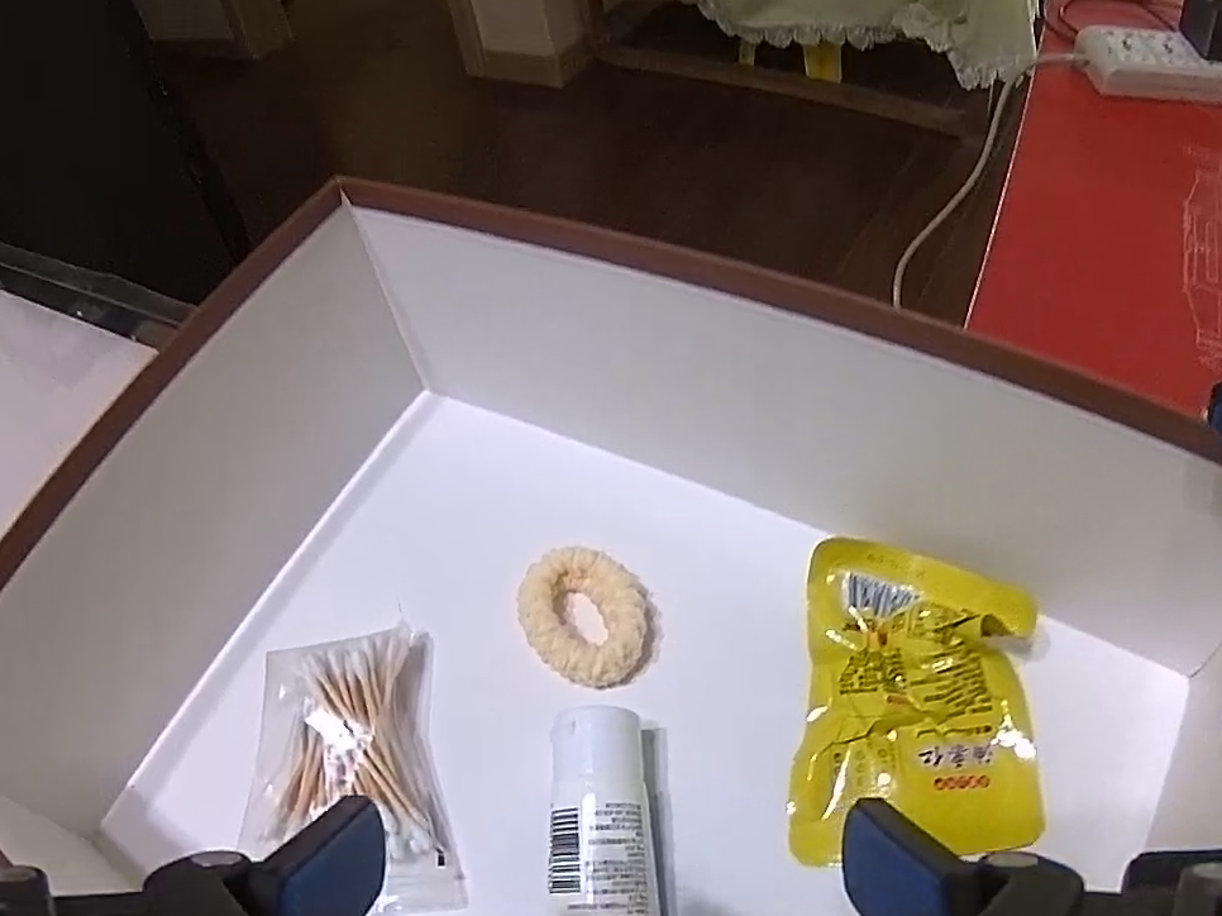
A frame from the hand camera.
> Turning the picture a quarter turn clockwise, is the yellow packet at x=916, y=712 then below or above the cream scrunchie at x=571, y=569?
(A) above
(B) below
B
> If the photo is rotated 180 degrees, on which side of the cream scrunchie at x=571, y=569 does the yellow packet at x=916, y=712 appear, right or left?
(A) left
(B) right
A
